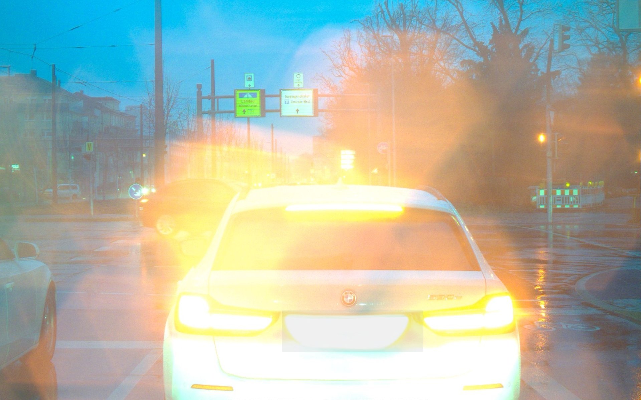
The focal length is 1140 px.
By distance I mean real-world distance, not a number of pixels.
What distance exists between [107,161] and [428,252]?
149 feet

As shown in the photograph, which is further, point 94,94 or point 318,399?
point 94,94

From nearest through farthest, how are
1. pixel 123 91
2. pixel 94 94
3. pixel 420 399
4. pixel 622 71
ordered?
pixel 420 399 → pixel 622 71 → pixel 94 94 → pixel 123 91

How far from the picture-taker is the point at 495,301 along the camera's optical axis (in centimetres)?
521

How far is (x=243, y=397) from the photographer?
5.13 m

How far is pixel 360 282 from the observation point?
5.22 m

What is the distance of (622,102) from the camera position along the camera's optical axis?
1711 cm

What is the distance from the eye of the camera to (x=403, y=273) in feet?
17.1

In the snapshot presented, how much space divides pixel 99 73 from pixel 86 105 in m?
1.50

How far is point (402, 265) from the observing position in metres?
5.21

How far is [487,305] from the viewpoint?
5219 millimetres

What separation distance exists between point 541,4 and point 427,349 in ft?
42.0

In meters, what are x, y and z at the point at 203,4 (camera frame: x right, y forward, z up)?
(-6.91, 68.95, 11.51)

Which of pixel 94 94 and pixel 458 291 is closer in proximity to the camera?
pixel 458 291

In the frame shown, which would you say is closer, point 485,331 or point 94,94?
point 485,331

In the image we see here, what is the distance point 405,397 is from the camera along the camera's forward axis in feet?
16.9

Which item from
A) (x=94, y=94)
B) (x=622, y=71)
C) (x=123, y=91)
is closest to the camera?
(x=622, y=71)

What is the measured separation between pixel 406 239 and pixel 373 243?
0.52 feet

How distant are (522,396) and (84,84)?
4572 centimetres

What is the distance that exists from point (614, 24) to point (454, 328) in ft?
42.0

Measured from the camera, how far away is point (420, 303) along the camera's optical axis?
17.0 ft

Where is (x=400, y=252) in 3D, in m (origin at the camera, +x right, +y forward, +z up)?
(0.37, 5.22, -0.26)

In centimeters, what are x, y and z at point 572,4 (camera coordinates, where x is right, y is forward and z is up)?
(380, 1714, 286)
